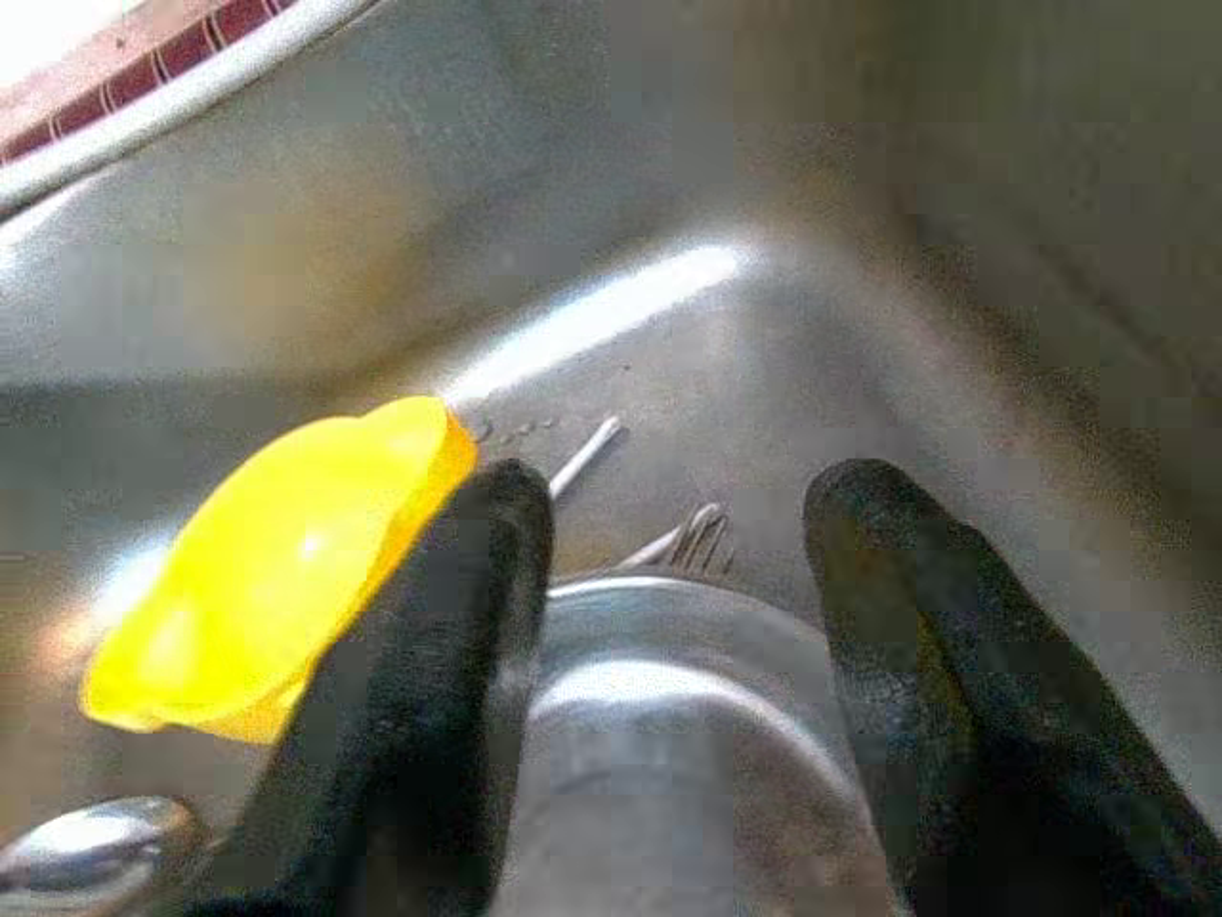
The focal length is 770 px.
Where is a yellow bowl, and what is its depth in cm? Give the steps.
Position in the image: (291, 545)
Edge pixels: (162, 726), (400, 399)
Apparent size = sqrt((400 - 162)**2 + (726 - 399)**2) = 404 px
Real size ~ 12.0 cm
Depth = focal length * real size / apparent size = 770 * 12.0 / 404 = 22.9 cm
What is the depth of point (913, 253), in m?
0.222
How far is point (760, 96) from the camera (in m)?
0.227
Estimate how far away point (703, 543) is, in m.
0.243
